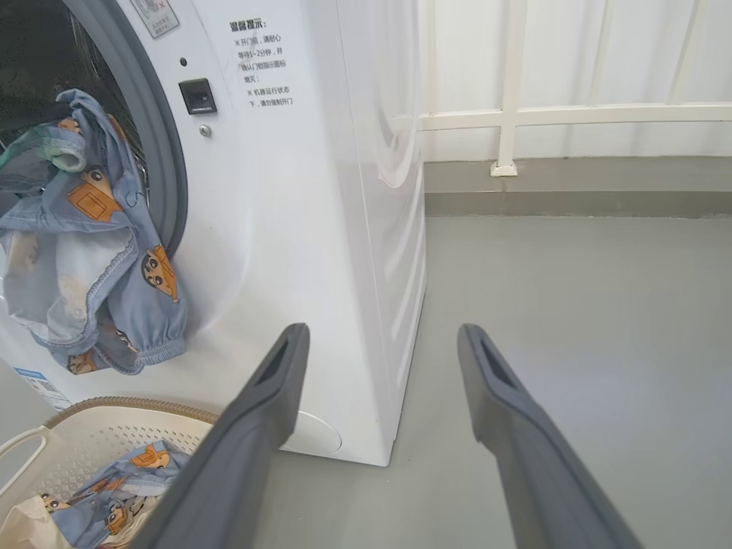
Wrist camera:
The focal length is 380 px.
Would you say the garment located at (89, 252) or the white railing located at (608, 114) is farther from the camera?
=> The white railing.
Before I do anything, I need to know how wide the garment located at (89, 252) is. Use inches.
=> 4.8 inches.
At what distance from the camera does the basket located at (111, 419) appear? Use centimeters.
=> 48.0 centimeters.
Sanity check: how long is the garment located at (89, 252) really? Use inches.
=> 9.0 inches.
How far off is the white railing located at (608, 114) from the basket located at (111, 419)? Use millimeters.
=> 1158 millimeters.
